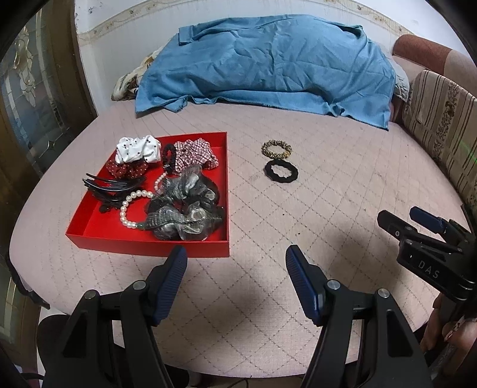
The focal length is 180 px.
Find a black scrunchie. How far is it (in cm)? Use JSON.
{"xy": [281, 171], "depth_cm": 30.9}
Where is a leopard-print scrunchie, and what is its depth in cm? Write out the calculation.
Location: (276, 148)
Edge pixels: (261, 148), (292, 151)
Span in the image = √((292 - 261)² + (151 - 148)²) = 31 px
True span ≈ 6.2 cm
Depth = focal length · true span / span in the image = 180 · 6.2 / 31 = 36.0 cm
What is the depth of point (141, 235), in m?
0.213
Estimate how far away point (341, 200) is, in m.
0.261
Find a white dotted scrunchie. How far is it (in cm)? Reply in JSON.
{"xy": [138, 148], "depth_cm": 24.9}
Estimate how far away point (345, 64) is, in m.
0.404
